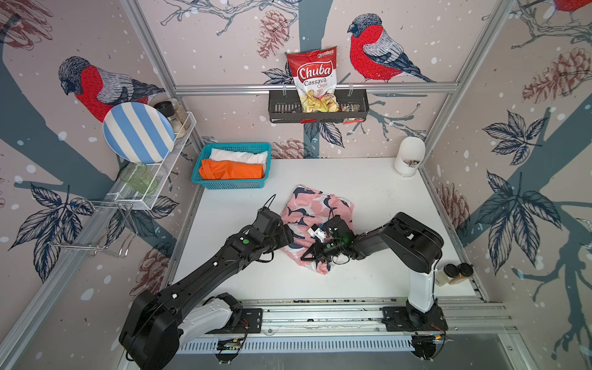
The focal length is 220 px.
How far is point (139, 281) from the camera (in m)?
0.778
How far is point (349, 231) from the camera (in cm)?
79.4
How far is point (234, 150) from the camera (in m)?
1.197
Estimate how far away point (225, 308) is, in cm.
62.4
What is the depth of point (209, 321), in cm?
56.0
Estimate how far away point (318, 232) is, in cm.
89.3
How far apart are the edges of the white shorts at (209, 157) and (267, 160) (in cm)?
30.2
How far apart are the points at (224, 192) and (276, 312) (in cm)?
58.6
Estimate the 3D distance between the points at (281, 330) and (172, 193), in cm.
70.6
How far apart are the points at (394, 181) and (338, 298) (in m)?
0.642
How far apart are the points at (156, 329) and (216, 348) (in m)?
0.423
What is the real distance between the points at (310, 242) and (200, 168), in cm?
62.8
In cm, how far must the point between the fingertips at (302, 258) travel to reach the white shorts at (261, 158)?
53.2
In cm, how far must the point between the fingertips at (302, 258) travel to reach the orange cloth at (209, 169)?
61.0
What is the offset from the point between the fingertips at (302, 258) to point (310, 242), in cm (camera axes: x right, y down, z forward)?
3.4, -5.1, 4.4
